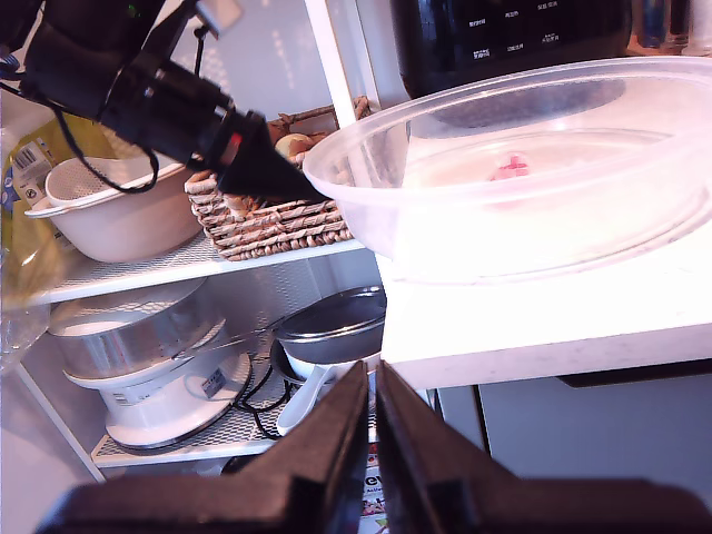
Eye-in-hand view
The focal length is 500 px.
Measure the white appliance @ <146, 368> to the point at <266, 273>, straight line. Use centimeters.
28.5 cm

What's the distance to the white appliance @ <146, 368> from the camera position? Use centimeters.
79.9 cm

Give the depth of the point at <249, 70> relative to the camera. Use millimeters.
836 mm

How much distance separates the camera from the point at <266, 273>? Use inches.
38.9 in

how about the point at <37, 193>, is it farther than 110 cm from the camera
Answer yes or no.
no

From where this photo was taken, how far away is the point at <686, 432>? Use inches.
9.5 in

